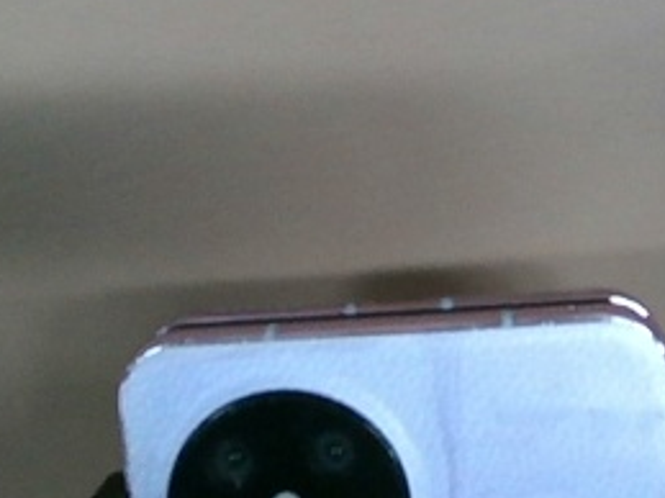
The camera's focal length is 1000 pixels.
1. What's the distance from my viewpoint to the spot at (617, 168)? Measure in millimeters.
173 mm
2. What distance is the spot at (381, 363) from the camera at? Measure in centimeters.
13.0 cm
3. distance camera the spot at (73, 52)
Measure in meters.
0.182 m
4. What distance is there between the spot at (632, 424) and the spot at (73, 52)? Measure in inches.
4.6 in
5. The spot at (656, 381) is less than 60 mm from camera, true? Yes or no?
no
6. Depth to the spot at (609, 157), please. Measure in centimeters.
17.3 cm
